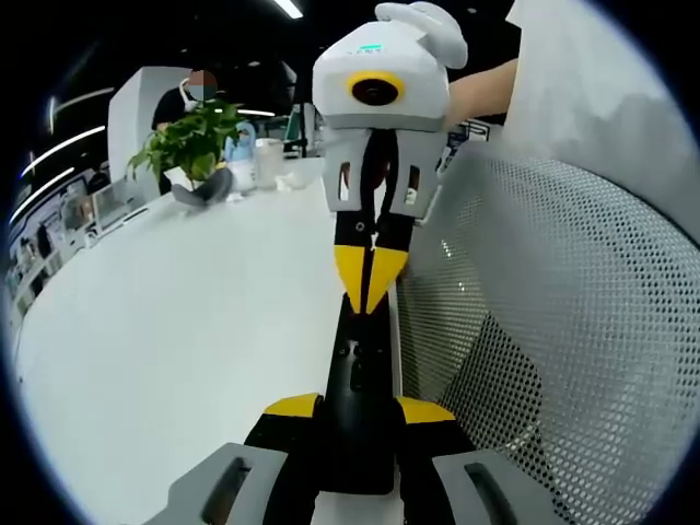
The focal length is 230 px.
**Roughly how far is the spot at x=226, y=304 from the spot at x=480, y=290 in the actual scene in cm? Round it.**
Roughly 22 cm

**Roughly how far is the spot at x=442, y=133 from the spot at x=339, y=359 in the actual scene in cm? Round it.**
Roughly 15 cm

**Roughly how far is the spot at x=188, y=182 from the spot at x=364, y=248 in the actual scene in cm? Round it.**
Roughly 63 cm

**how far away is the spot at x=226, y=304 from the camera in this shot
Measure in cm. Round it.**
Roughly 19 cm

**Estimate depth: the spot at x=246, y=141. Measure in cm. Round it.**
Roughly 48 cm

